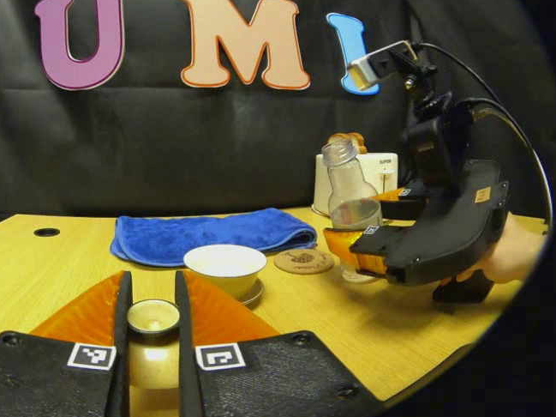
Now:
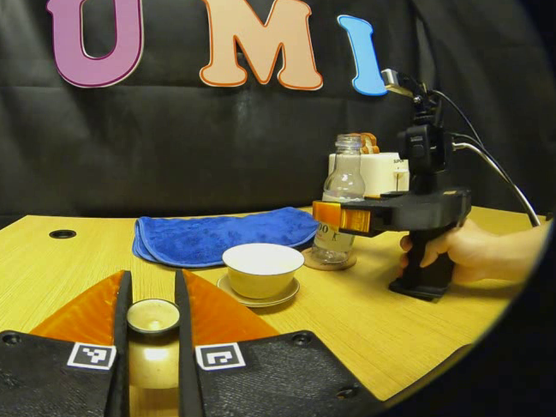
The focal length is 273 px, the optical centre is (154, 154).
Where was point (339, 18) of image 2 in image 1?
[328, 16]
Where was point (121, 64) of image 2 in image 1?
[103, 66]
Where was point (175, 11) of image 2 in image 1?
[159, 13]
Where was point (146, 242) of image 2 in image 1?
[121, 241]
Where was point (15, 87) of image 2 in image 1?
[4, 90]
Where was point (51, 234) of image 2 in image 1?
[36, 232]
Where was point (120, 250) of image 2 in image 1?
[99, 249]
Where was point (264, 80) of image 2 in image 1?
[247, 80]
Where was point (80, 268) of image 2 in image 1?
[60, 265]
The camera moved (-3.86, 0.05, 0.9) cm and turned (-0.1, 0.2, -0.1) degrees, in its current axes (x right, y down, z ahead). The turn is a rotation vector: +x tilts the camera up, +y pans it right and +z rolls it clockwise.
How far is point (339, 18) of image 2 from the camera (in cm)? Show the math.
In image 1: (328, 16)
Lens distortion: too large to triangulate
Depth ≈ 59.1 cm
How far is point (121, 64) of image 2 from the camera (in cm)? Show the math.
In image 1: (103, 66)
Lens distortion: too large to triangulate
Depth ≈ 52.9 cm
